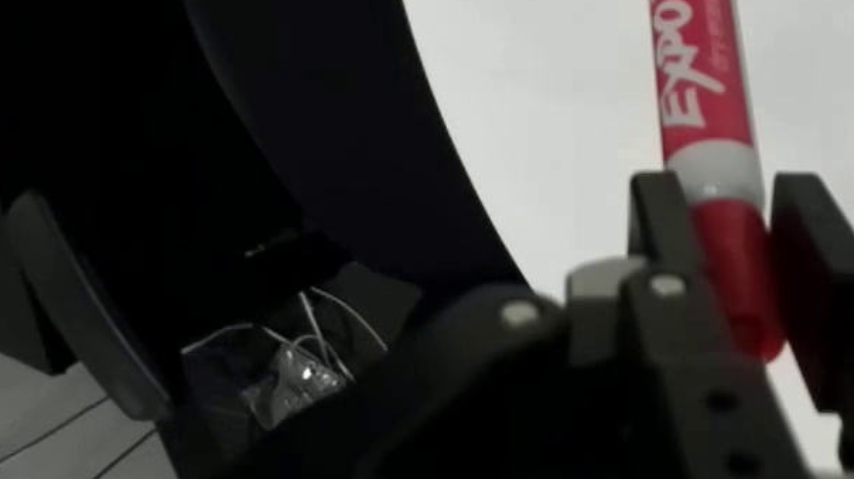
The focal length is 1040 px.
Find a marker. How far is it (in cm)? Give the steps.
Pixel: (697, 19)
Edge pixels: (657, 116), (748, 102)
Size in the image = sqrt((748 - 657)^2 + (116 - 102)^2) = 92 px
True size ≈ 1.6 cm
Depth = focal length * true size / size in the image = 1040 * 1.6 / 92 = 18.1 cm
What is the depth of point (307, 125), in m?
0.868
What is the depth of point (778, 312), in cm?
15.7
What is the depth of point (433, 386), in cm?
10.6
